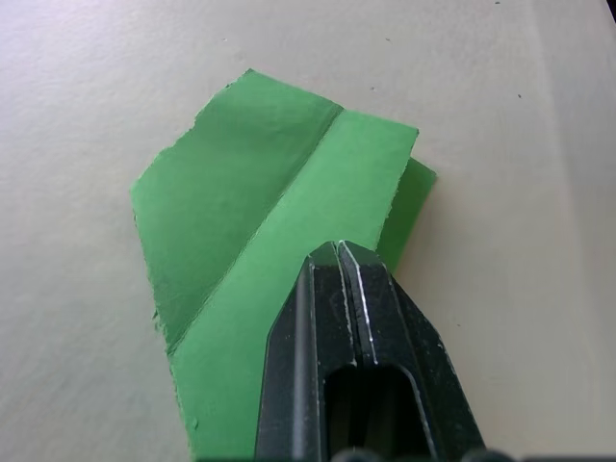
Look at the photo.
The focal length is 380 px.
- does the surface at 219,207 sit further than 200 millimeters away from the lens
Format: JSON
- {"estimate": false}
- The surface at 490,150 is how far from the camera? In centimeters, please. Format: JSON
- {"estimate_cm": 16.4}
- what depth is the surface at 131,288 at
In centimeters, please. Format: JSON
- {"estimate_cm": 11.1}
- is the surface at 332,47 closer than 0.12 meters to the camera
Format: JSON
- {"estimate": false}
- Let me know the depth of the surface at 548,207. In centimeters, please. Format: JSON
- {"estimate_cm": 15.1}
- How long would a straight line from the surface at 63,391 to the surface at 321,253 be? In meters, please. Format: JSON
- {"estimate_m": 0.077}
